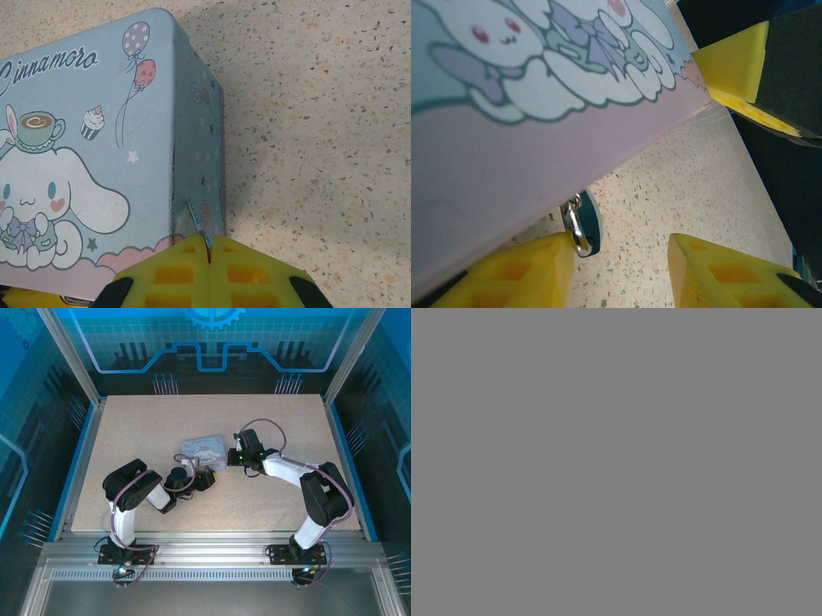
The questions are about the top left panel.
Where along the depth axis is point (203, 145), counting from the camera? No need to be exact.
around 13cm

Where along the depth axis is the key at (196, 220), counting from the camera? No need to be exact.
around 11cm

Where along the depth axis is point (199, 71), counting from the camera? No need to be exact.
around 14cm

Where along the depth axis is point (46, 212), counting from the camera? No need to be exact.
around 12cm

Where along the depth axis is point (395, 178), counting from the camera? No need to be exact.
around 13cm

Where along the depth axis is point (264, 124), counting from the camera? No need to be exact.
around 16cm

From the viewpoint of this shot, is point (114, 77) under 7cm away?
no

